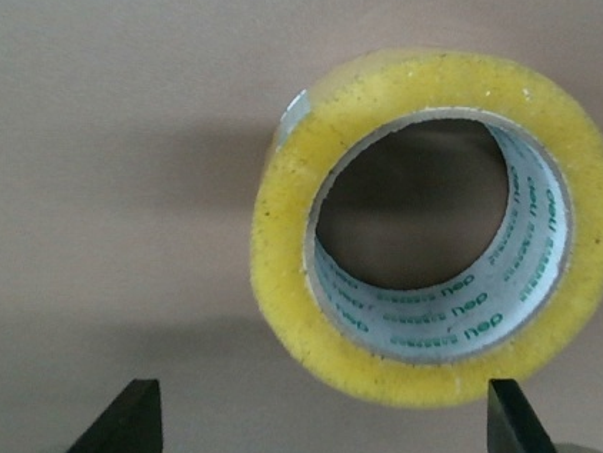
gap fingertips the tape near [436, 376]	3.3 centimeters
